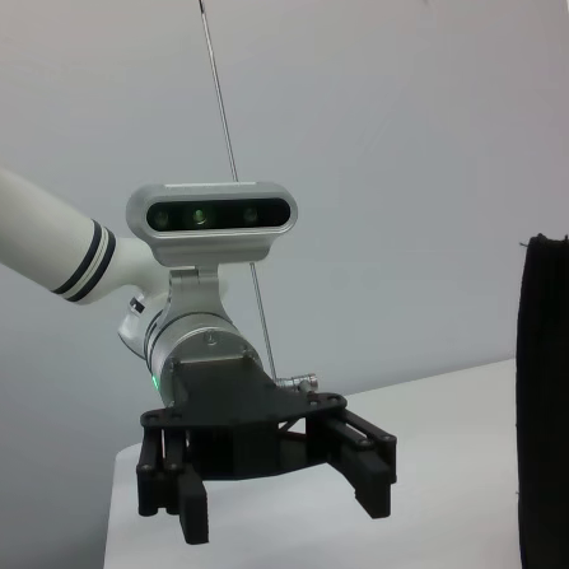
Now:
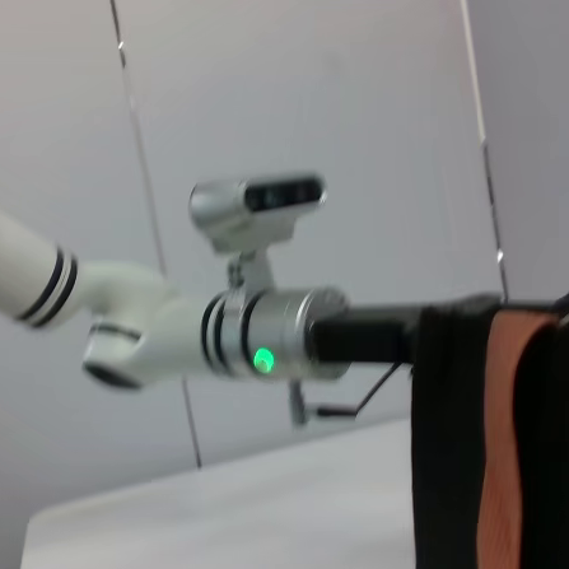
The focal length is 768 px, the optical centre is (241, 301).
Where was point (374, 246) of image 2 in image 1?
[460, 190]
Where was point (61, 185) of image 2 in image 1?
[142, 130]
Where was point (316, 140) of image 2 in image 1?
[400, 80]
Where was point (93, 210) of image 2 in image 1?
[173, 156]
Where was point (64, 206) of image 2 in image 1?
[145, 152]
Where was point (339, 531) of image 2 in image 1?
[421, 474]
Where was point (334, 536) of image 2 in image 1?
[416, 479]
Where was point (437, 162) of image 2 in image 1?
[529, 101]
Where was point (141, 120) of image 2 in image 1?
[221, 63]
